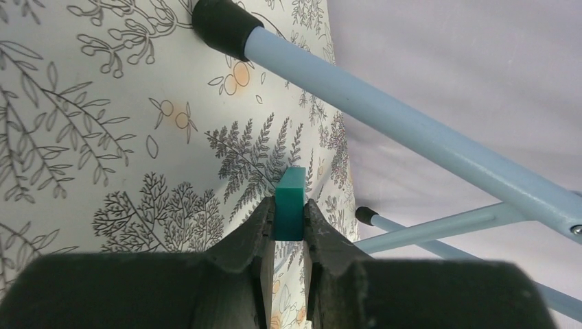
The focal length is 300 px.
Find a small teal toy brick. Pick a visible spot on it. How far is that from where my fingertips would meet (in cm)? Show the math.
Where the fingertips would meet: pixel (288, 204), depth ≈ 14.9 cm
Small teal toy brick: pixel (289, 190), depth ≈ 14.0 cm
Forward = object depth - fingertip depth = 14.0 - 14.9 = -0.9 cm
Right of the fingertips ≈ 0.1 cm
Down from the fingertips ≈ -0.8 cm
Straight-line distance = √(forward² + right² + down²) = √((-0.9)² + 0.1² + (-0.8)²) = 1.2 cm
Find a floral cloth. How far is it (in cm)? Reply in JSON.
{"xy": [156, 131], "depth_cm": 11.6}
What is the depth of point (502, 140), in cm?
22.7
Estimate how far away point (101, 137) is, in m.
0.099
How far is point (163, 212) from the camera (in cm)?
12.5
